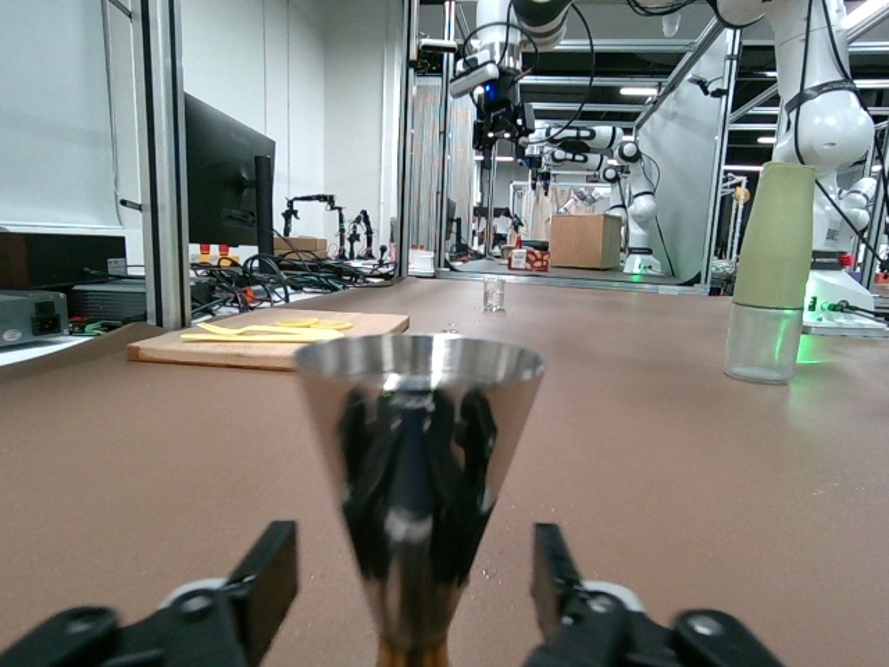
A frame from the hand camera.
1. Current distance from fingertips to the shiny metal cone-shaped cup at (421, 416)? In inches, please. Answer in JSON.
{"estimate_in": 3.5}
